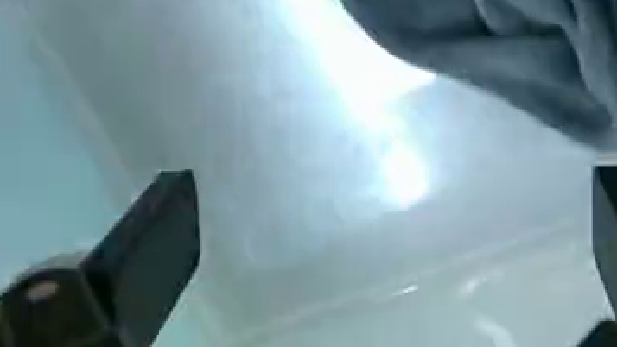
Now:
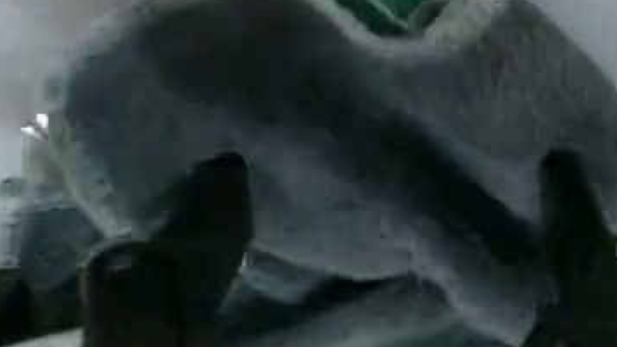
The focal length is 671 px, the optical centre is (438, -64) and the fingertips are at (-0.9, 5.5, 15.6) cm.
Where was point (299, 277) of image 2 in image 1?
[509, 13]
